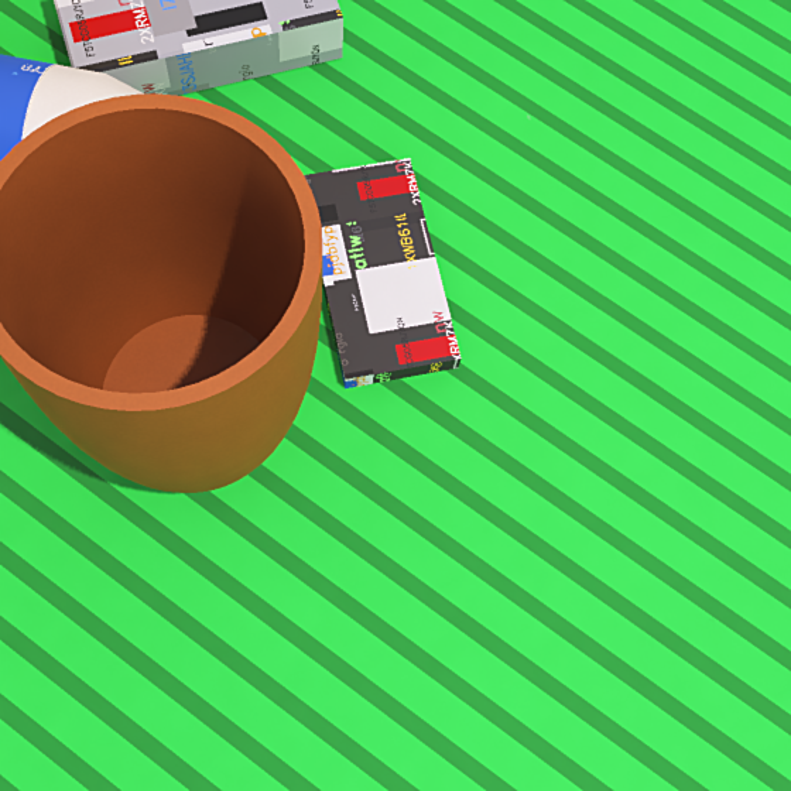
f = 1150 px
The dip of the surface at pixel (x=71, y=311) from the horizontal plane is 83°.
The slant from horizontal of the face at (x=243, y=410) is 89°.
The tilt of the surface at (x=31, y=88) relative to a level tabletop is 9°.
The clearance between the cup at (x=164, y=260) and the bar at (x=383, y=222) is 1.4 cm.
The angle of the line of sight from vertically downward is 21°.
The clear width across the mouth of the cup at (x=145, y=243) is 6.4 cm.
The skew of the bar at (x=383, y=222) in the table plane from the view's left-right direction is 78°.
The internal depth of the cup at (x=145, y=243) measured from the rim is 8.8 cm.
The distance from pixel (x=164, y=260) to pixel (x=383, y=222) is 6.8 cm.
